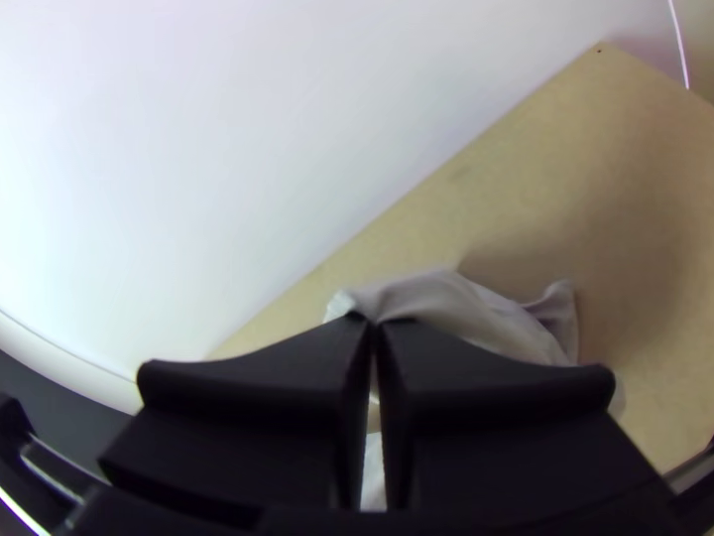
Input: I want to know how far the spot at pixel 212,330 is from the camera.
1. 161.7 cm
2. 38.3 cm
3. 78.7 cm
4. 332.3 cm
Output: 3
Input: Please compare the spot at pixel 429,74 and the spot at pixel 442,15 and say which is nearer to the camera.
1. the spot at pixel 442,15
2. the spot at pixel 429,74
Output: 1
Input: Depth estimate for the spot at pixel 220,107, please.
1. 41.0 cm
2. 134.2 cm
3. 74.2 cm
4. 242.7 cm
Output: 1
